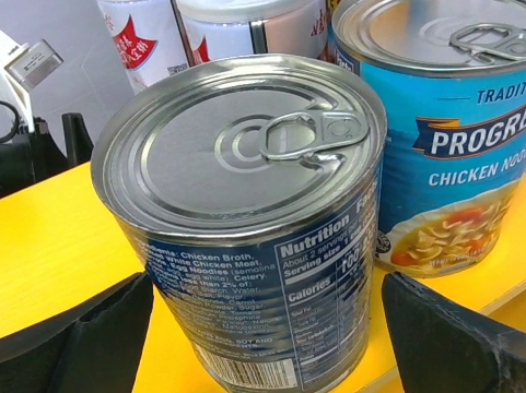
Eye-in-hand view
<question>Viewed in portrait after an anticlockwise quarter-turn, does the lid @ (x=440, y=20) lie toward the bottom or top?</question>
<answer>top</answer>
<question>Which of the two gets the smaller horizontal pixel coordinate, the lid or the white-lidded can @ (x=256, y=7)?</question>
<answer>the white-lidded can</answer>
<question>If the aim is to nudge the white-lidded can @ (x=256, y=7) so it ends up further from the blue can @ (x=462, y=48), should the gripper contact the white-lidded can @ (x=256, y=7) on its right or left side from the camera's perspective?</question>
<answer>right</answer>
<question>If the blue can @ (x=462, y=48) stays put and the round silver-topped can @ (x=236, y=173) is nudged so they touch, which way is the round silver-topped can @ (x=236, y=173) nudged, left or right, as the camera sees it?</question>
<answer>right</answer>
